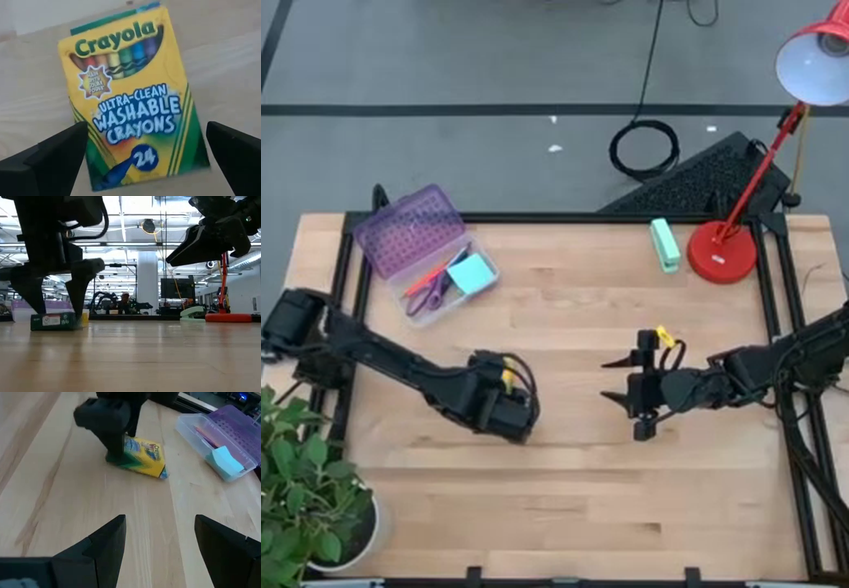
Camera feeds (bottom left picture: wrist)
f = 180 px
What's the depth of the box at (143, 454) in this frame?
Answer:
28.8 centimeters
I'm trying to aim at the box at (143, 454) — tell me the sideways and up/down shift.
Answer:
Left by 1.1 centimeters and up by 1.0 centimeters
